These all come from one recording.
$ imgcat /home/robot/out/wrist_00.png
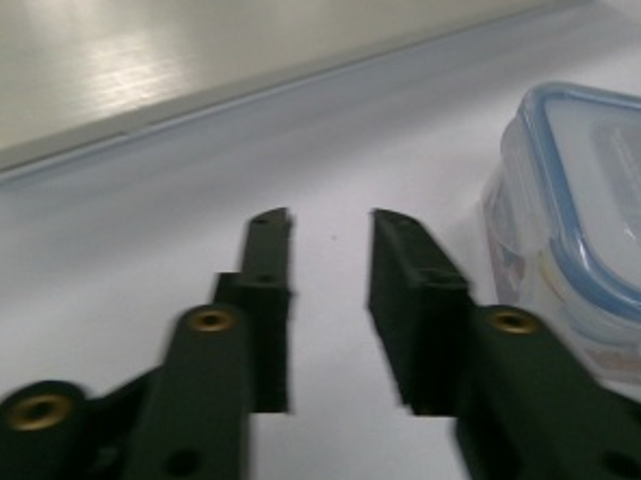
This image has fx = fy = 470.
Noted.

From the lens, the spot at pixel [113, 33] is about twenty centimetres away.
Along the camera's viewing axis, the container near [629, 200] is fourteen centimetres out.
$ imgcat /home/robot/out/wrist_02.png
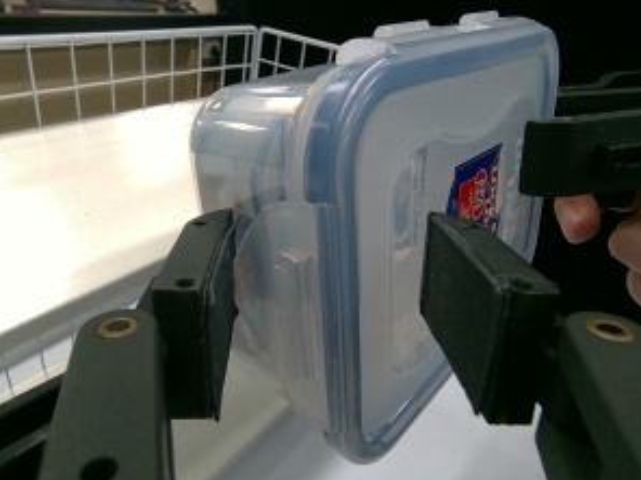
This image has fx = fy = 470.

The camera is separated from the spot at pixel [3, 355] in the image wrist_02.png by fourteen centimetres.
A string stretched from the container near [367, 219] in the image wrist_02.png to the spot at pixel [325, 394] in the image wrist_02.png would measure four centimetres.
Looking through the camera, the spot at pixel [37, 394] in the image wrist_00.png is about six centimetres away.
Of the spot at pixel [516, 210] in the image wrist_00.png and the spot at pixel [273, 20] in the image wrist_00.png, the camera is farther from the spot at pixel [273, 20] in the image wrist_00.png.
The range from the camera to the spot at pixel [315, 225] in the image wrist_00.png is eighteen centimetres.
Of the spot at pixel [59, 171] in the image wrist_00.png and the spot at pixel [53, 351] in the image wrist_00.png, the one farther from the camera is the spot at pixel [59, 171] in the image wrist_00.png.
